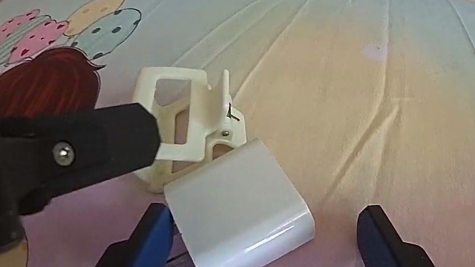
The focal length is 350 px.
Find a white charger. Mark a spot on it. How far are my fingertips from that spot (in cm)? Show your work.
Where the fingertips would meet: at (264, 213), depth ≈ 12.9 cm
White charger: at (241, 214), depth ≈ 11.4 cm
Ahead = object depth - fingertip depth = 11.4 - 12.9 = -1.5 cm
Right of the fingertips ≈ -0.8 cm
Down from the fingertips ≈ -0.4 cm
Total distance = √(ahead² + right² + down²) = √((-1.5)² + (-0.8)² + (-0.4)²) = 1.7 cm
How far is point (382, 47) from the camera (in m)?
0.18
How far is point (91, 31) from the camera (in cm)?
25.1
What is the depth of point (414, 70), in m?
0.17
